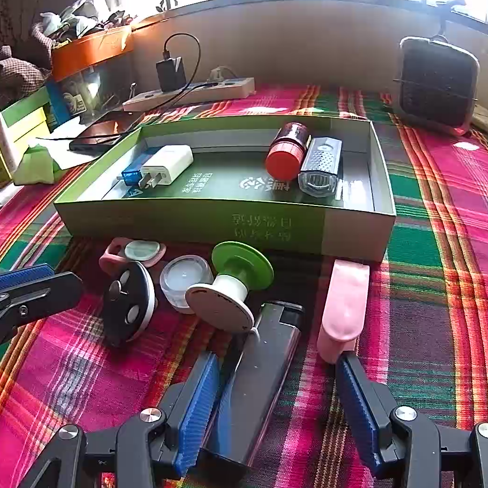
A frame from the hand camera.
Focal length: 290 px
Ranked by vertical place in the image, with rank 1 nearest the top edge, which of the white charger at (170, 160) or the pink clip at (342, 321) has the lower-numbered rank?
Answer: the white charger
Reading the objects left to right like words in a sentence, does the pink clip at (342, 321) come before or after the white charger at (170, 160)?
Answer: after
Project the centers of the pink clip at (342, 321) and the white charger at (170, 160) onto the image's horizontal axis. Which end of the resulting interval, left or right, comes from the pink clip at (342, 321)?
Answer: right
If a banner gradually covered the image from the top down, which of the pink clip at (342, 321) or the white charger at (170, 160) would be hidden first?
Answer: the white charger
